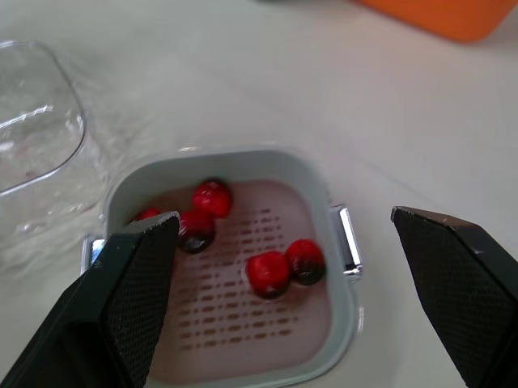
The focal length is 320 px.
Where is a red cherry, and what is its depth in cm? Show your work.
Pixel: (267, 270)
Edges: (261, 253), (276, 297)
Apparent size = sqrt((276 - 261)^2 + (297 - 253)^2) = 46 px
True size: about 3.0 cm
Distance from the camera = focal length * true size / apparent size = 320 * 3.0 / 46 = 20.9 cm
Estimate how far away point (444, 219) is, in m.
0.08
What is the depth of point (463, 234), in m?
0.07
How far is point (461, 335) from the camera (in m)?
0.07
